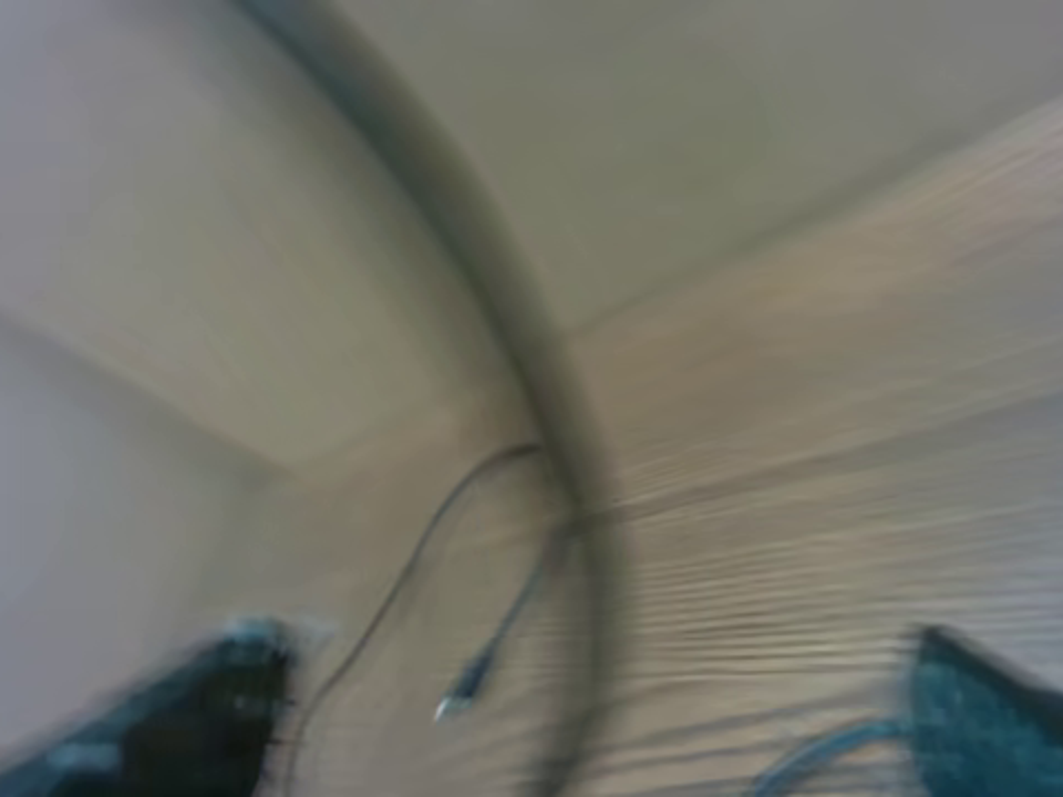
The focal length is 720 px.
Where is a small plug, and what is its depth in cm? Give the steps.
Pixel: (463, 694)
Edges: (445, 718), (494, 650)
Span in pixels = √((494 − 445)² + (718 − 650)²) = 84 px
Actual span ≈ 4.6 cm
Distance from the camera = focal length × actual span ÷ span in pixels = 720 × 4.6 ÷ 84 = 39.4 cm
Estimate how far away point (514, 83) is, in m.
0.375
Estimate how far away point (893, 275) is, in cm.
32.8
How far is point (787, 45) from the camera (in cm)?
33.3
